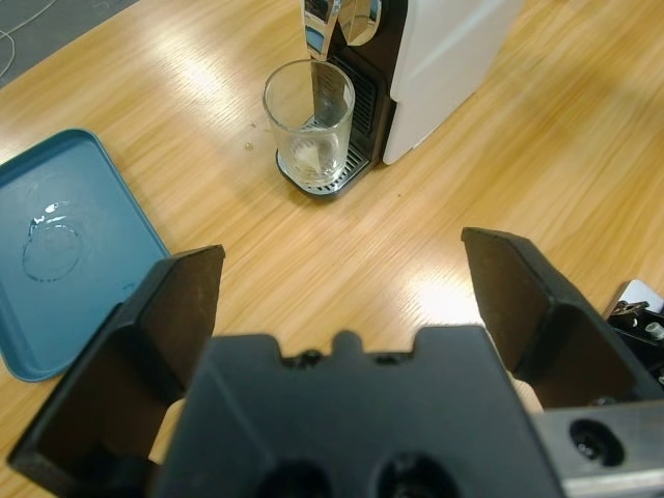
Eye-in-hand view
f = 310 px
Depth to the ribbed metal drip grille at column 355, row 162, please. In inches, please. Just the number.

12.8

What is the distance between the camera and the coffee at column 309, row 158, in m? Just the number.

0.273

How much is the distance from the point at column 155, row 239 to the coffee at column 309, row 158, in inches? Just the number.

7.1

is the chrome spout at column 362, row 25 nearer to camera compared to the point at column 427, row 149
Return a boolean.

True

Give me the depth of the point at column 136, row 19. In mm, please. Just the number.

396

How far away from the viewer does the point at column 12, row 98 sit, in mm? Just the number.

354

